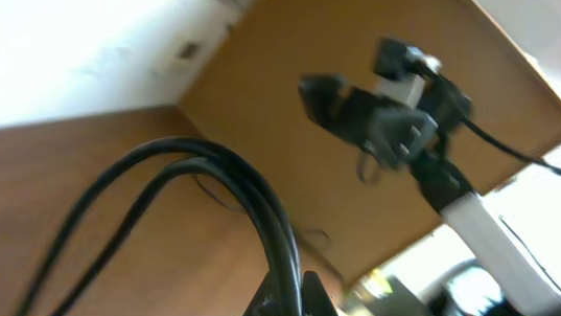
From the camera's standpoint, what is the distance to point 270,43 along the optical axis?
1024 millimetres

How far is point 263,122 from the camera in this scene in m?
1.081

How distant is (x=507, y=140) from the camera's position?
896mm

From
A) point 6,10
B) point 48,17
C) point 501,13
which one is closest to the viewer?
point 6,10

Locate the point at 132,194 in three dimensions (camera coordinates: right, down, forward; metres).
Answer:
(-0.310, 0.076, 0.724)

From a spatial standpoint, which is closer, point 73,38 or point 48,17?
point 48,17

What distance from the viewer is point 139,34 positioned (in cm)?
70.7

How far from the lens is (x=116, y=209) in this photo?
665 mm

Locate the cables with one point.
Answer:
(226, 174)

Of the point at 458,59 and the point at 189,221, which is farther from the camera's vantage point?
the point at 458,59

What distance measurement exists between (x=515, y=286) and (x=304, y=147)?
0.711m

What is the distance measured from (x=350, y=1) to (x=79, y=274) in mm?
887

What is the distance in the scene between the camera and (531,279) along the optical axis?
40.9 centimetres

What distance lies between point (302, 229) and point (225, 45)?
63.3 centimetres

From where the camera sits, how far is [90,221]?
1.990ft

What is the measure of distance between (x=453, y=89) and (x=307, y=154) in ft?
2.185

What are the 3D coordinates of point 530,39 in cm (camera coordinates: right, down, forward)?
(139.9, -66.6, 183.4)

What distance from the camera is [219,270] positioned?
742 mm
